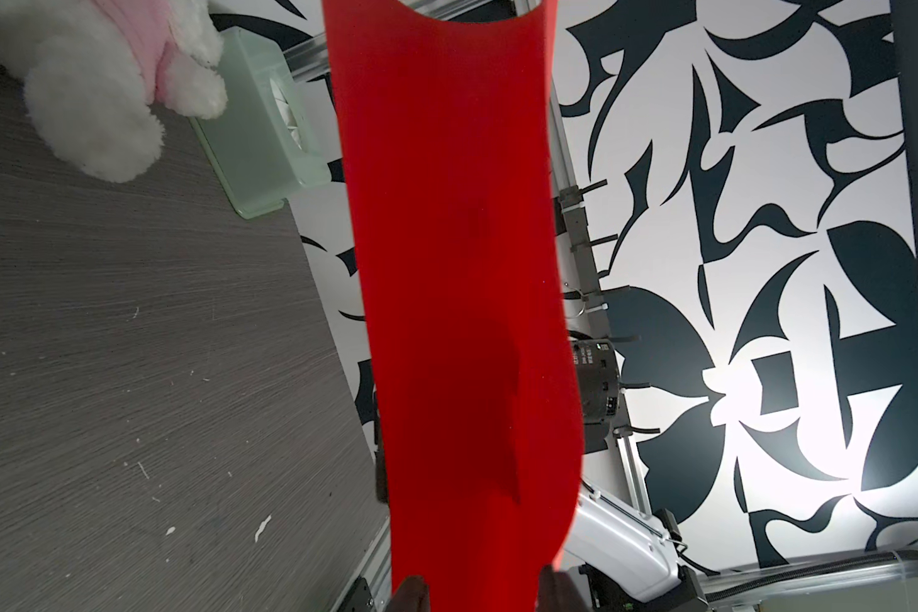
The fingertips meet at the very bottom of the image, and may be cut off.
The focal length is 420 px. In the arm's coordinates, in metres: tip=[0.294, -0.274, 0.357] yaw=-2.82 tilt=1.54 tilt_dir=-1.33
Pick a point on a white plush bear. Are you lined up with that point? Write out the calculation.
White plush bear: pixel (100, 55)
Going straight down, the gripper lands: left of the image
Offset right in the image: about -0.196 m, ignoring height (the point only appears right of the landing spot because of the viewpoint)
Offset up in the image: about 0.326 m
Image right, in the arm's axes = (cos(yaw), sin(yaw)) = (cos(-2.82), sin(-2.82)) = (-0.949, -0.316)
Image up, in the arm's axes = (-sin(yaw), cos(yaw)) = (0.316, -0.949)
Move = offset right * image right + offset up * image up = -0.196 * (-0.949, -0.316) + 0.326 * (0.316, -0.949) = (0.289, -0.247) m
Goal = tip + move = (0.294, -0.274) + (0.289, -0.247) = (0.583, -0.521) m
Length of the move = sqrt(0.289^2 + (-0.247)^2) = 0.380 m
Lined up (within 0.02 m)? 0.380 >= 0.02, so no
